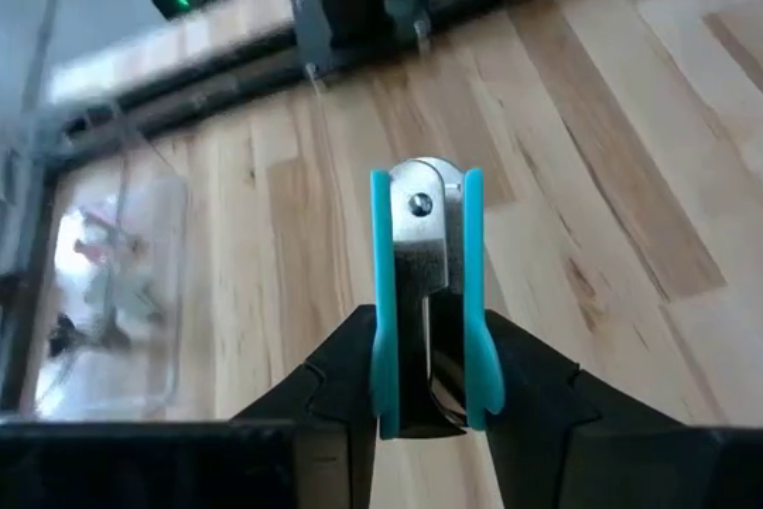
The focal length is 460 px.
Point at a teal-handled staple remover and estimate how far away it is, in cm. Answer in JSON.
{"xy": [435, 379], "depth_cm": 9.2}
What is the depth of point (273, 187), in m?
0.414
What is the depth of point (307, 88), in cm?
46.0
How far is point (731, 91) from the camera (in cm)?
33.8
